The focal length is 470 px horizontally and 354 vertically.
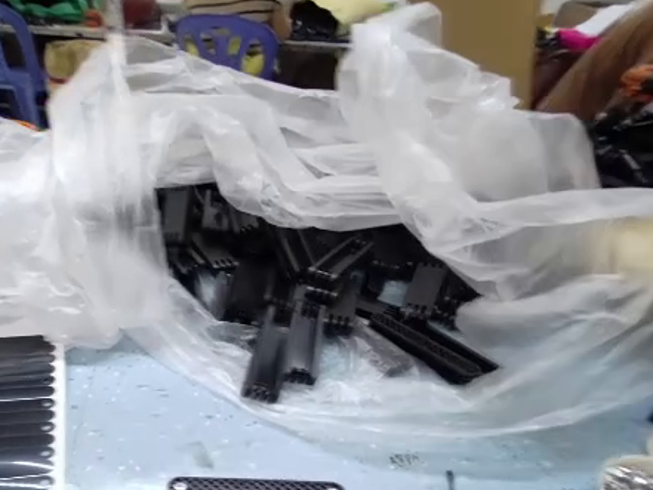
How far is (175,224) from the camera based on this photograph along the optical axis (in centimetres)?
61.9

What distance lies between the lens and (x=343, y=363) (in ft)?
1.639

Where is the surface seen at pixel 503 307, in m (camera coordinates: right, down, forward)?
(0.170, 0.087, 0.514)

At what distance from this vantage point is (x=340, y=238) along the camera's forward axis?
2.243 feet

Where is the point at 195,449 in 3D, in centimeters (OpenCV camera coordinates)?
(-10.9, 23.4, 35.6)

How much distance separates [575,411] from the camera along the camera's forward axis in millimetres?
400

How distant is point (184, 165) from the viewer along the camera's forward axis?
0.718 metres

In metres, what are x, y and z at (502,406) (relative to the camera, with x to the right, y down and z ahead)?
(0.159, 0.194, 0.438)

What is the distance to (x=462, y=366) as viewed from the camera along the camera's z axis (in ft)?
1.657

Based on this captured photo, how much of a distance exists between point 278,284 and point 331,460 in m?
0.279

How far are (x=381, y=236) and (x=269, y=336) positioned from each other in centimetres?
28.2

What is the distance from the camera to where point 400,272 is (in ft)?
2.205

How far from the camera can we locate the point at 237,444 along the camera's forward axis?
0.372 m

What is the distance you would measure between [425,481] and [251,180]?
17.25 inches

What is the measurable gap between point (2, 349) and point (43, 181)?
26.7cm

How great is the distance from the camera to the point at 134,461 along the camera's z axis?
331 mm
